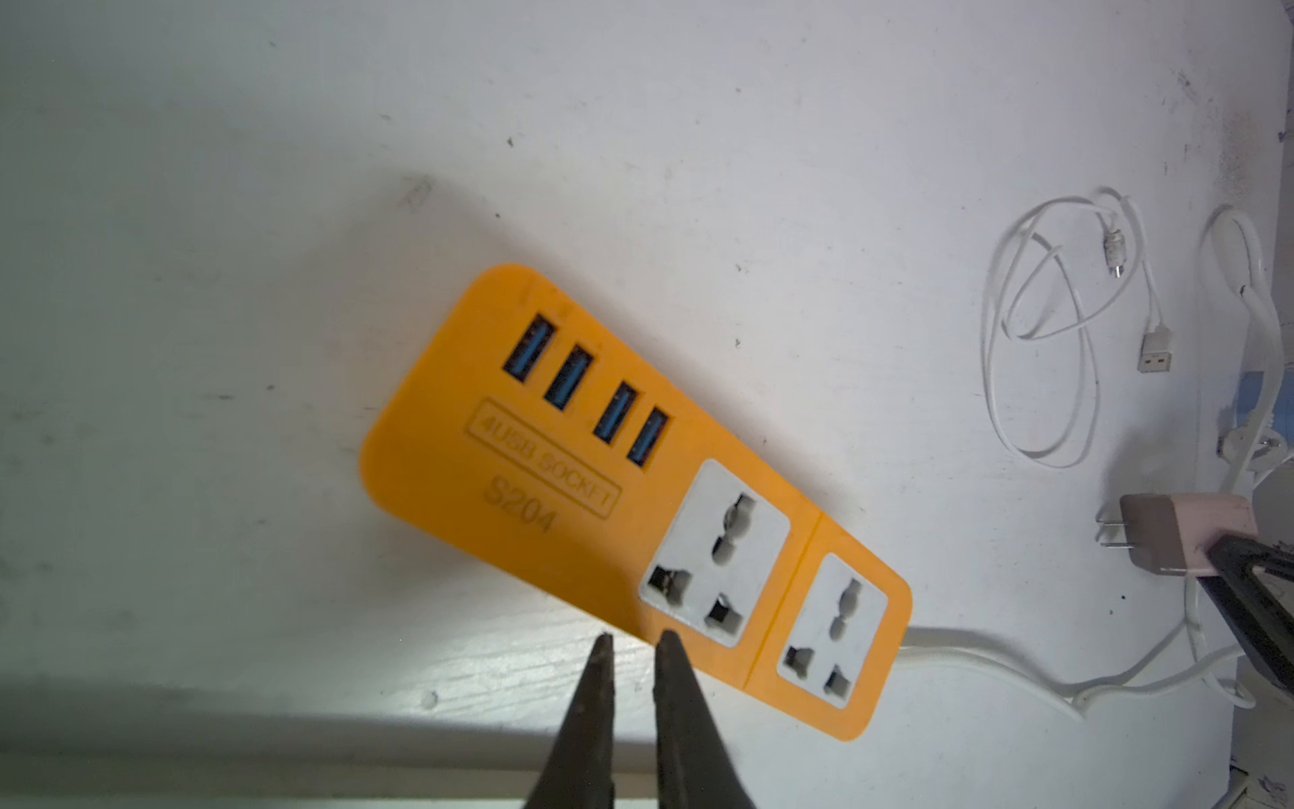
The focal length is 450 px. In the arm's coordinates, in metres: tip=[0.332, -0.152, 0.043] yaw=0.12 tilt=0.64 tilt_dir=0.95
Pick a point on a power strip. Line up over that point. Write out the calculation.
Power strip: pixel (631, 504)
Going straight down, the gripper lands at: (628, 638)
Gap right in the image ≈ 0.000 m
Gap up in the image ≈ 0.028 m
Image right, in the arm's axes = (cos(yaw), sin(yaw)) = (cos(0.12), sin(0.12)) = (0.993, 0.120)
Image up, in the arm's axes = (-sin(yaw), cos(yaw)) = (-0.120, 0.993)
Move = gap right * image right + gap up * image up = 0.000 * (0.993, 0.120) + 0.028 * (-0.120, 0.993) = (-0.003, 0.028) m
Goal = tip + move = (0.332, -0.152) + (-0.003, 0.028) = (0.329, -0.124) m
Length of the move = sqrt((-0.003)^2 + 0.028^2) = 0.028 m
Already lined up (within 0.02 m)? 0.028 >= 0.02, so no
